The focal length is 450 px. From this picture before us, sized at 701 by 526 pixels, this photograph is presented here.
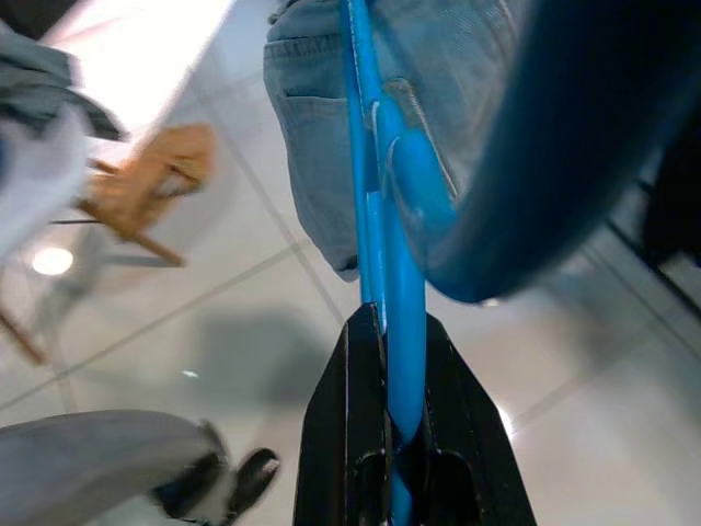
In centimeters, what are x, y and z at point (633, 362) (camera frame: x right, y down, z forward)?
(55.0, 20.2, 85.1)

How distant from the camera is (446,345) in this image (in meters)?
0.080

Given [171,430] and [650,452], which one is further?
[650,452]

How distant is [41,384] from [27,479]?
71.8cm

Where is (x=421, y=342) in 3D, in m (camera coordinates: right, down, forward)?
(0.011, 0.013, 0.068)

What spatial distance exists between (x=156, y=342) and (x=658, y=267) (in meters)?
1.054

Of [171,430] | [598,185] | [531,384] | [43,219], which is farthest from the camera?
[531,384]

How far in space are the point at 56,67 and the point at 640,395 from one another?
3.813ft

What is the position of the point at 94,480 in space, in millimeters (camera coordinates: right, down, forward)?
(-210, 183, 362)

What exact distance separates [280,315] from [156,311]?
0.904 ft

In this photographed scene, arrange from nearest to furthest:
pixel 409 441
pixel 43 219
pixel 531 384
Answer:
pixel 409 441 → pixel 43 219 → pixel 531 384

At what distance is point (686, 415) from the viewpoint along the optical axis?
0.819 meters

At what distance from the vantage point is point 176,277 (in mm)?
985

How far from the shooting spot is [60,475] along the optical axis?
34.0 centimetres

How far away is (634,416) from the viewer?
822 mm

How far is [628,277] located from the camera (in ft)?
2.980

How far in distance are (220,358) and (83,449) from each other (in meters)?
0.537

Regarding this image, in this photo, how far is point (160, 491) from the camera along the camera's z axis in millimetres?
486

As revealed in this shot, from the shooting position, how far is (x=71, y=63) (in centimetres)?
73.0

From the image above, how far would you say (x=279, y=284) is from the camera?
0.960 m

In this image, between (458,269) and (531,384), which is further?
(531,384)

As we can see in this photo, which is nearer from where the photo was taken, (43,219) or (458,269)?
(458,269)

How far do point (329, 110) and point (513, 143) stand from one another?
0.144m
